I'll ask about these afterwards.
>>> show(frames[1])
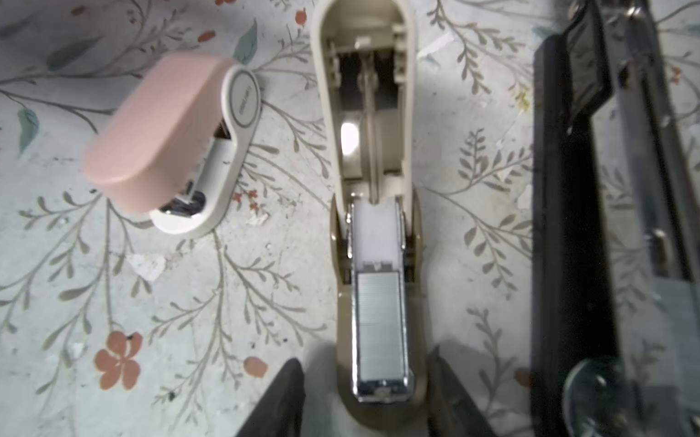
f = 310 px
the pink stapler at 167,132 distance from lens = 9.5 centimeters
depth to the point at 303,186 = 12.5 centimeters
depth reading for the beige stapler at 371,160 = 8.5 centimeters
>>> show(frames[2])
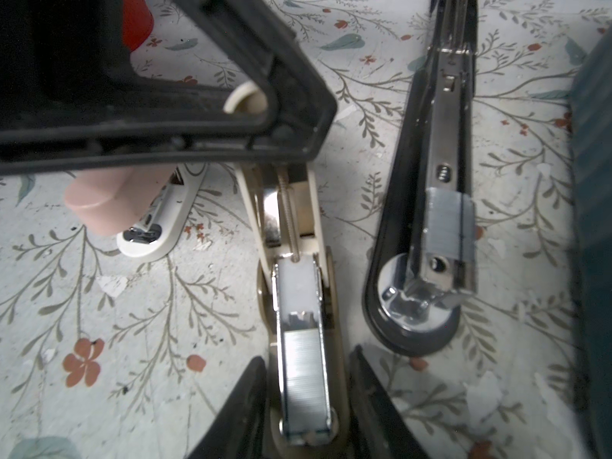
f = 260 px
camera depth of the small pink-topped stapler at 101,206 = 9.4 centimeters
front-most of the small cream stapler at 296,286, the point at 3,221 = the small cream stapler at 296,286
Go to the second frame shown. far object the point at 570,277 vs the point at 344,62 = the point at 344,62
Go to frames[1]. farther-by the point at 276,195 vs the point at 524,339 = 2.7 centimeters
